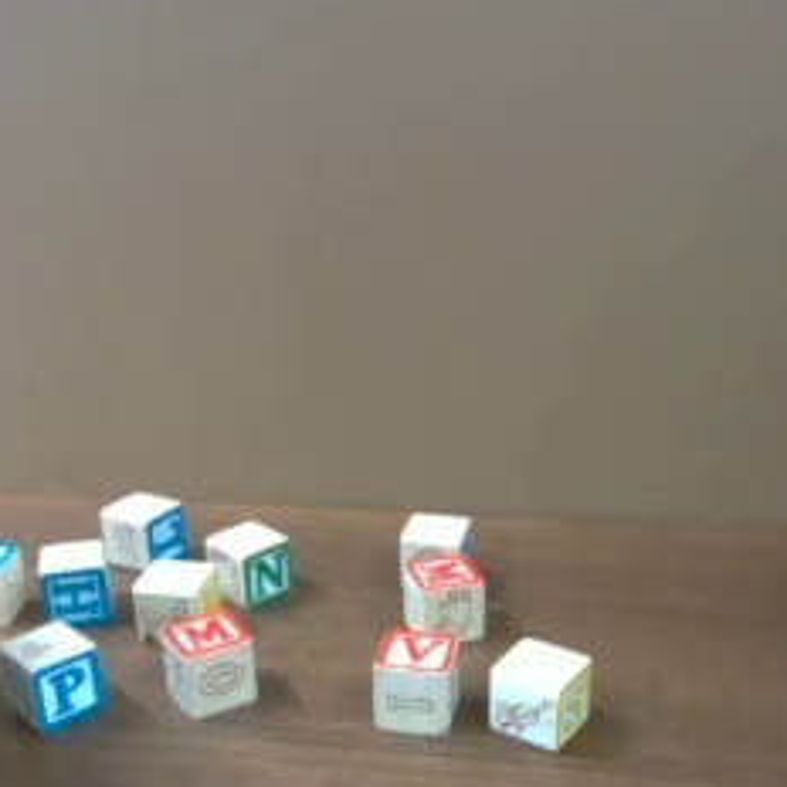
[INFO] width (the pale wooden letter cube at column 537, row 676): 42 mm
[INFO] the pale wooden letter cube at column 537, row 676 distance from lens: 426 mm
[INFO] the red-faced cube at column 446, row 591 camera range: 492 mm
